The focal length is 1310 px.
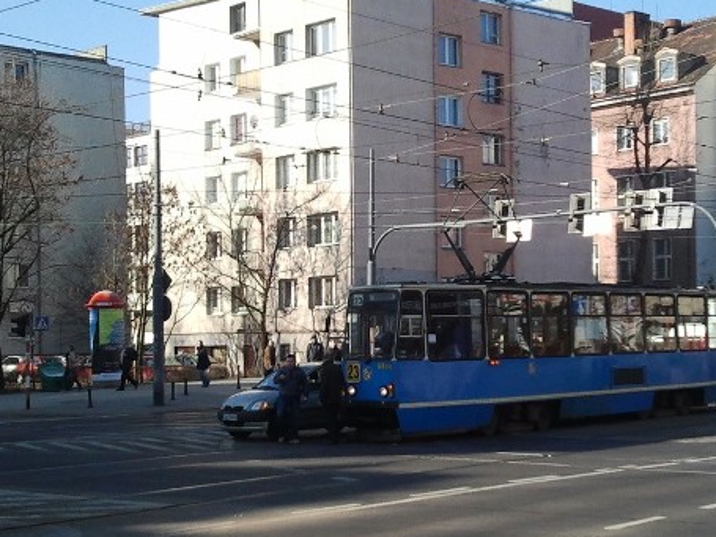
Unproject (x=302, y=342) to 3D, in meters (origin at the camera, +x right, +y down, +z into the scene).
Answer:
(-2.44, 3.28, 57.96)

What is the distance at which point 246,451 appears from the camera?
75.9 ft

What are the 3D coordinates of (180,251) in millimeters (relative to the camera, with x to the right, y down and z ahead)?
(-8345, -799, 61727)

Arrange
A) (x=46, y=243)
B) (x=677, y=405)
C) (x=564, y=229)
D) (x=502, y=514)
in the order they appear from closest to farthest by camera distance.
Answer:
(x=502, y=514), (x=677, y=405), (x=46, y=243), (x=564, y=229)

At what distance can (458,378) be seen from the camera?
25795 millimetres

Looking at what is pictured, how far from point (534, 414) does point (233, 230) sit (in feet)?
104

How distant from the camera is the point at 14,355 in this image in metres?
67.3

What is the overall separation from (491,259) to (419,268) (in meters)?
4.39

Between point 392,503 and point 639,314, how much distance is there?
17058mm

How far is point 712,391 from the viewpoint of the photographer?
34.2 meters

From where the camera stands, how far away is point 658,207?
34005 mm

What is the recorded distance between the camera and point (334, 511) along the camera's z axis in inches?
582

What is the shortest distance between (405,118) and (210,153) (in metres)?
13.2

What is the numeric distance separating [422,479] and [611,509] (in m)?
4.14

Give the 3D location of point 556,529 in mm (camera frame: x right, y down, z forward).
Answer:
(1980, 2607, 12915)

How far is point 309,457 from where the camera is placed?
21847 millimetres

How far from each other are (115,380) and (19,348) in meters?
20.4

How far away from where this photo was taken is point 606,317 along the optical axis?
29.9 metres

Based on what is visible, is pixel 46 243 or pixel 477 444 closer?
pixel 477 444

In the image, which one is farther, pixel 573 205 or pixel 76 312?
pixel 76 312

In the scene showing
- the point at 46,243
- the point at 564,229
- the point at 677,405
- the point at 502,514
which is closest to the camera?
the point at 502,514

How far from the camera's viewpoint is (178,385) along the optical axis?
5343 centimetres

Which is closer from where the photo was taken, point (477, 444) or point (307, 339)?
point (477, 444)
